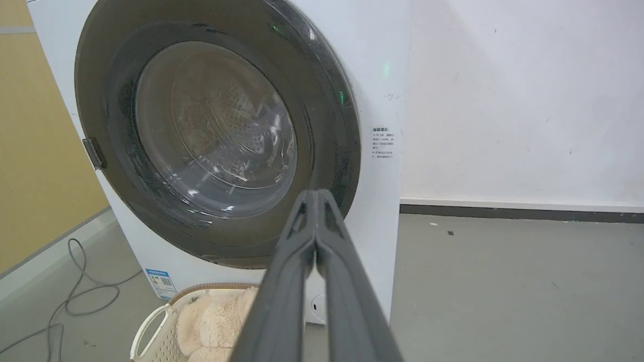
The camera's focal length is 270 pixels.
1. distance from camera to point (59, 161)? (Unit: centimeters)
90.4 cm
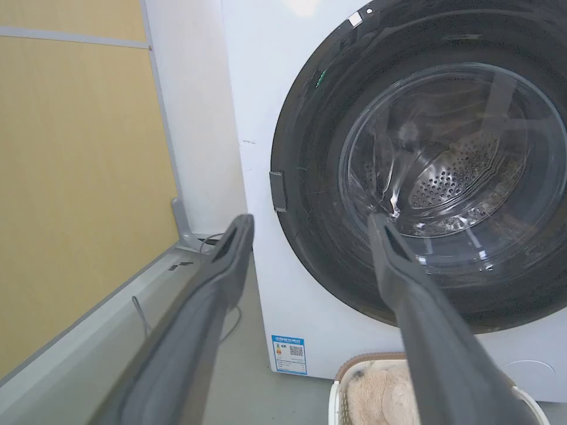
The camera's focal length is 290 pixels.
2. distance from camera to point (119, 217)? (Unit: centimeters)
93.6 cm
